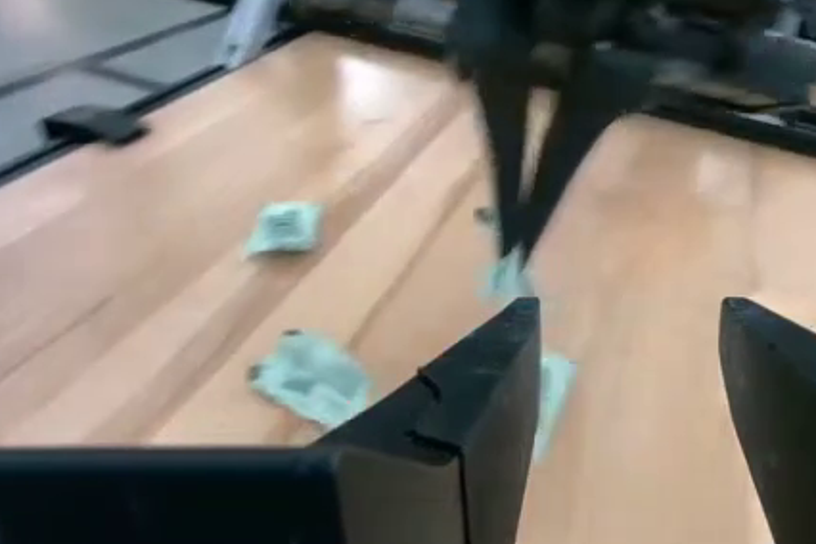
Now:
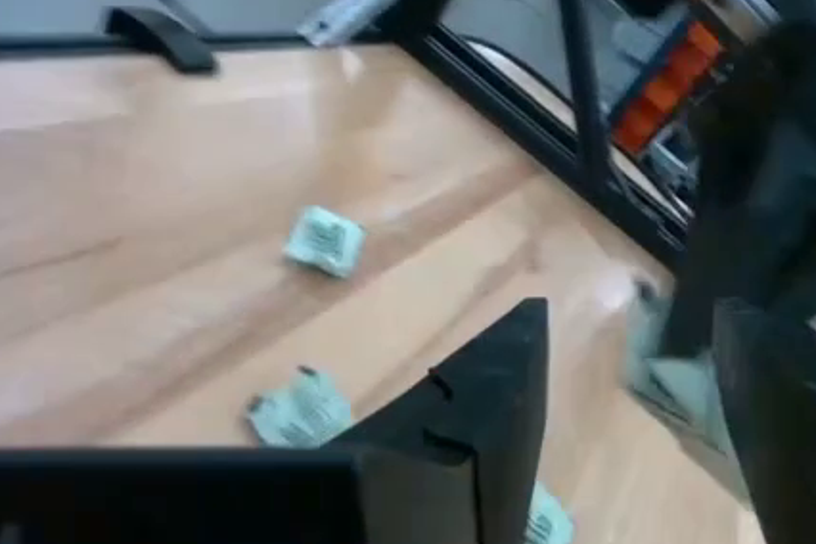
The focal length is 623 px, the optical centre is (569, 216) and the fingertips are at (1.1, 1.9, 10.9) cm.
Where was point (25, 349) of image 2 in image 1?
[63, 399]
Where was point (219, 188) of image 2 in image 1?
[181, 223]
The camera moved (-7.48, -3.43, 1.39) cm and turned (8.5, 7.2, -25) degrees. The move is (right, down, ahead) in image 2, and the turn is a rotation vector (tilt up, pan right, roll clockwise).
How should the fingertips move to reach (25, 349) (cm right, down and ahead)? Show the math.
Same point in image 1: (63, 399)
Lens distortion: small
With the camera's turn undone = (63, 399) rotated by (-8.5, -7.2, 25) degrees = (-159, 238)
Disparity in x = -159 − 25 = -184 px
Pixels from centre = -159 − 569 = -728 px
Depth = (focal length × move right − pixels from centre × move ahead) / disparity = (623 × (-7.48) − (-728) × 1.39) / (-184) = (-4660.04 − (-1011.92)) / (-184) = -3648.12 / (-184) = 19.8 cm
Right of the camera ≈ -17.5 cm
Down from the camera ≈ 4.3 cm
From the fingertips = (right, down, depth) − fingertips = (-17.5, 4.3, 19.8) − (1.1, 1.9, 10.9) = (-18.6, 2.4, 8.9) cm
If I closed now, would that point be between the fingertips? no
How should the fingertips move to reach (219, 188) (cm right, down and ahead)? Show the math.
Same point in image 1: (181, 223)
Lens distortion: small
With the camera's turn undone = (181, 223) rotated by (-8.5, -7.2, 25) degrees = (85, 121)
Disparity in x = 85 − 219 = -134 px
Pixels from centre = 85 − 569 = -484 px
Depth = (focal length × move right − pixels from centre × move ahead) / disparity = (623 × (-7.48) − (-484) × 1.39) / (-134) = (-4660.04 − (-672.76)) / (-134) = -3987.28 / (-134) = 29.8 cm
Right of the camera ≈ -16.9 cm
Down from the camera ≈ -1.4 cm
From the fingertips = (right, down, depth) − fingertips = (-16.9, -1.4, 29.8) − (1.1, 1.9, 10.9) = (-18.0, -3.3, 18.9) cm
If I closed now, would that point be between the fingertips? no
